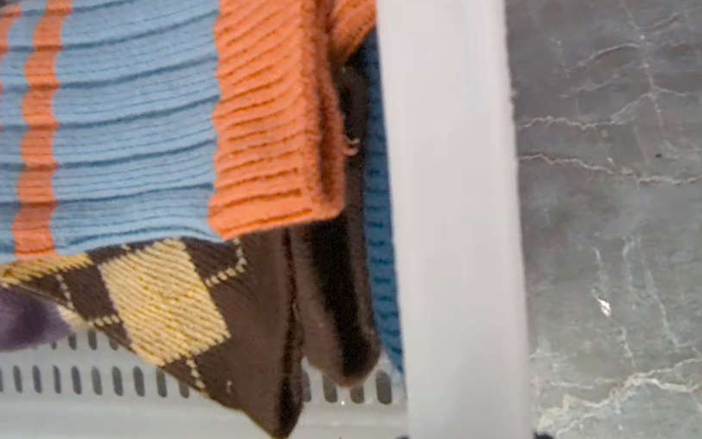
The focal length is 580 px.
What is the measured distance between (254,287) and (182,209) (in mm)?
30

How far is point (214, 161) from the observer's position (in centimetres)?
14.7

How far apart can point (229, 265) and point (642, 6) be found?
13.5cm

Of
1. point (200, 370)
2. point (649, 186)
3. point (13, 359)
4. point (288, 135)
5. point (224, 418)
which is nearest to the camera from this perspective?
point (288, 135)

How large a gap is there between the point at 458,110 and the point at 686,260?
0.386 ft

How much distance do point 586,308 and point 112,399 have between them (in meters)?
0.174

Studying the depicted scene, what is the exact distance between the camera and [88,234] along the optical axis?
0.553 ft

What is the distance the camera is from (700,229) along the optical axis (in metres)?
0.149

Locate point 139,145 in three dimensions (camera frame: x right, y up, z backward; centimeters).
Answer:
(-5.2, 1.9, -16.1)

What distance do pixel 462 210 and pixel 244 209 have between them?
79 mm

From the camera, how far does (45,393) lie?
0.828 ft

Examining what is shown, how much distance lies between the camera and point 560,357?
0.172m

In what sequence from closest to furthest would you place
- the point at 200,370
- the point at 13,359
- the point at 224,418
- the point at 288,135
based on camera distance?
the point at 288,135 < the point at 200,370 < the point at 224,418 < the point at 13,359

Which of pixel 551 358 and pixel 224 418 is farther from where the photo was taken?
pixel 224 418

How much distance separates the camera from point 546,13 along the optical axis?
0.159 meters

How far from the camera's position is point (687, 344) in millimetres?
155

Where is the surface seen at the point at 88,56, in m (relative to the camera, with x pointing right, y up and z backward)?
(-0.070, 0.043, -0.171)

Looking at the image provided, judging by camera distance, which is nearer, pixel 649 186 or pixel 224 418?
pixel 649 186

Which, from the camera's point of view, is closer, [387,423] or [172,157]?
[172,157]

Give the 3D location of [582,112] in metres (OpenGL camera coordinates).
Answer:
(0.068, 0.029, -0.159)

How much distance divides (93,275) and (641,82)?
170 mm

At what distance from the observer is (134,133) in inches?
6.36

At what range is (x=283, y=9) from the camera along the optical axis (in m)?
0.134
